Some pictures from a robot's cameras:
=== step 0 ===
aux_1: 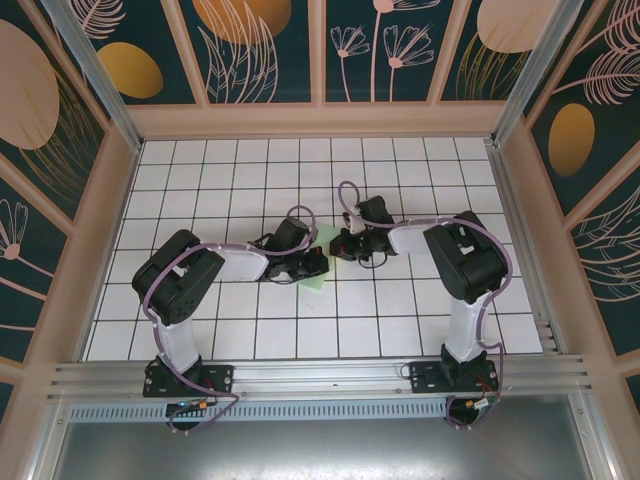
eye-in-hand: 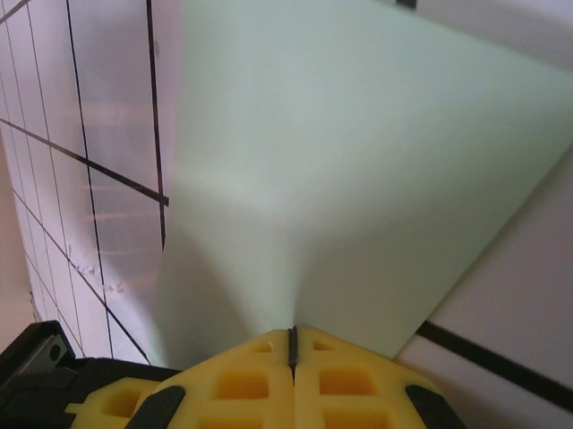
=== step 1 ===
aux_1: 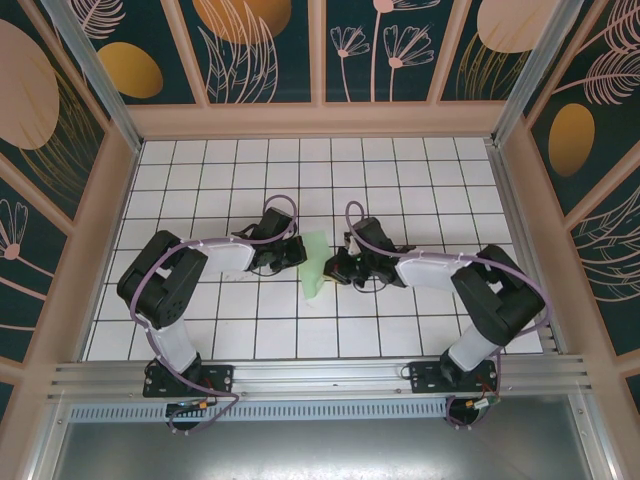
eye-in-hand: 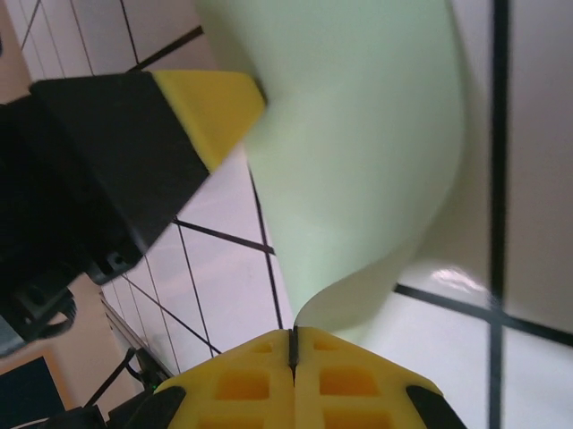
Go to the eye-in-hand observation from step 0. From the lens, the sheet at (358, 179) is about 7.3 centimetres away.
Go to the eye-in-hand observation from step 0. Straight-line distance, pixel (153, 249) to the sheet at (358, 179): 11.8 centimetres.
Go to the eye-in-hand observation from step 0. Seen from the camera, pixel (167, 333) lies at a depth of 16.7 centimetres.
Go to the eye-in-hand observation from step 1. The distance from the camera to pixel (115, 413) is 38.9 centimetres.
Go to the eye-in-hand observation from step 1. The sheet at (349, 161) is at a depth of 11.4 centimetres.
